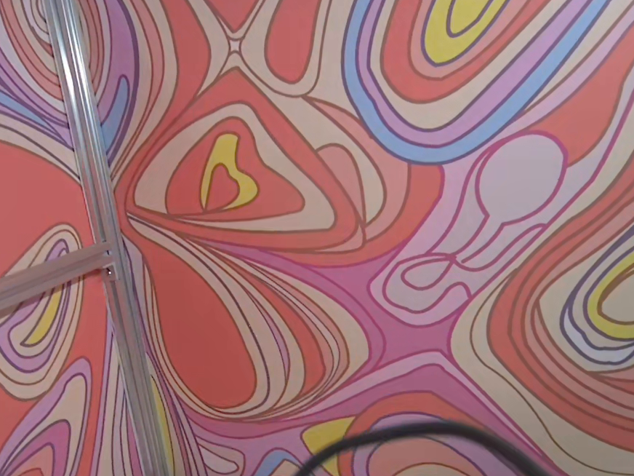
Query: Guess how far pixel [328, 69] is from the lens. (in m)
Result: 0.636
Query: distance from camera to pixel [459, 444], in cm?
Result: 69.4
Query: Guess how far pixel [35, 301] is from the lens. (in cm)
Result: 62.7
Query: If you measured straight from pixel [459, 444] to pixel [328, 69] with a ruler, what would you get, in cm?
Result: 49.8
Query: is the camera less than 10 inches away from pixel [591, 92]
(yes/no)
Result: No.
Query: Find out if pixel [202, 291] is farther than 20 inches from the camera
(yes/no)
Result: Yes.
